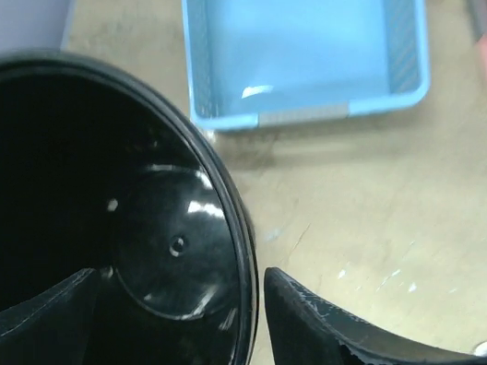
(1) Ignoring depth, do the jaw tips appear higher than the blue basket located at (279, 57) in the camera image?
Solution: No.
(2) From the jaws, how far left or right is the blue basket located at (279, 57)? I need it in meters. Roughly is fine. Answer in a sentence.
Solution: Lining my fingers up with the blue basket located at (279, 57) takes a sideways move of 0.10 meters to the right.
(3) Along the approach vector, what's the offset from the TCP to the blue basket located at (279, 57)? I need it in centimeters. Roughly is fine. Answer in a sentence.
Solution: The along-axis distance from the fingertips to the blue basket located at (279, 57) works out to 33 centimeters.
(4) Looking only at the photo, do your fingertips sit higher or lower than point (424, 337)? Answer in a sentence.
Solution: In the photo, the fingertips appear higher than point (424, 337).
